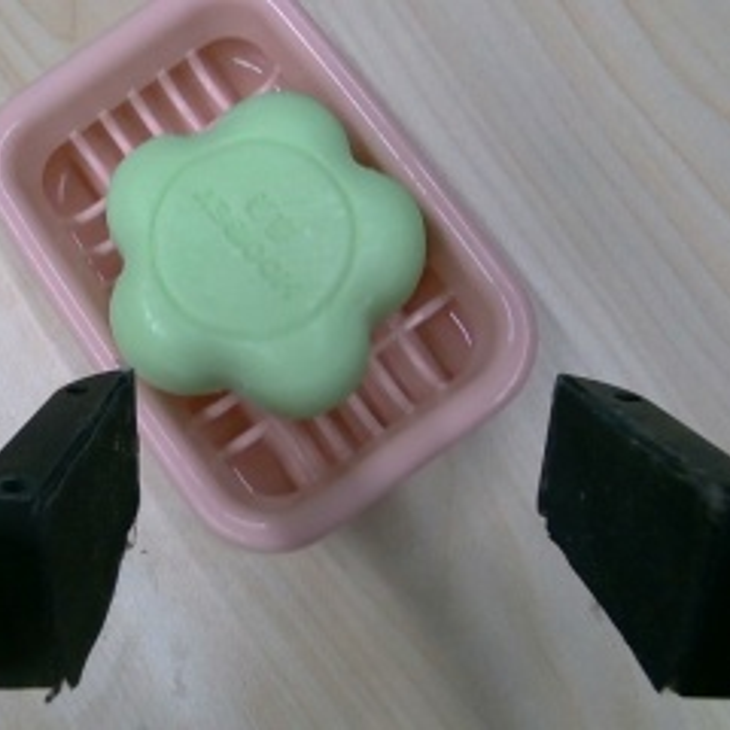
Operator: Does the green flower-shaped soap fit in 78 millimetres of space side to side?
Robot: yes
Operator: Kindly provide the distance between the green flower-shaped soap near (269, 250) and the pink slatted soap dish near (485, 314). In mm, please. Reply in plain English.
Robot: As the crow flies, the green flower-shaped soap to the pink slatted soap dish is 50 millimetres.
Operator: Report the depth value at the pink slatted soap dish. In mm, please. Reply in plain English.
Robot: Seen from the camera, the pink slatted soap dish lies at a depth of 142 millimetres.
